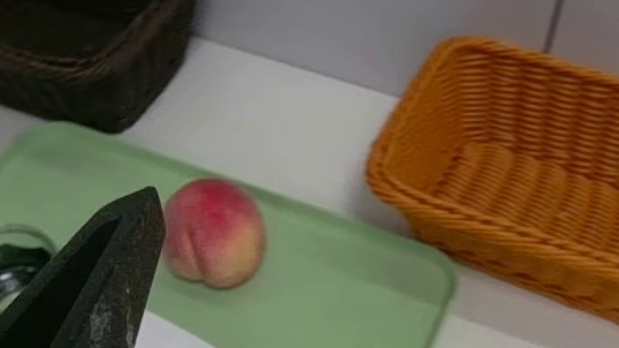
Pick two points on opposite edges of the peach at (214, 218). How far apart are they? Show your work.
Actual span ≈ 7.3 cm
Edge pixels: (214, 179), (214, 287)
Span in pixels = 287 - 179 = 108 px
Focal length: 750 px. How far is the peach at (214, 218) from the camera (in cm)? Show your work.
Distance from the camera = focal length * actual span / span in pixels = 750 * 7.3 / 108 = 50.7 cm
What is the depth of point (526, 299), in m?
0.543
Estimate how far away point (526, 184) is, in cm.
60.9
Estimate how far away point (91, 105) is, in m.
0.585
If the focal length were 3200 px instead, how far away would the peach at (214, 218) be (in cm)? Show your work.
Distance from the camera = focal length * actual span / span in pixels = 3200 * 7.3 / 108 = 216.3 cm
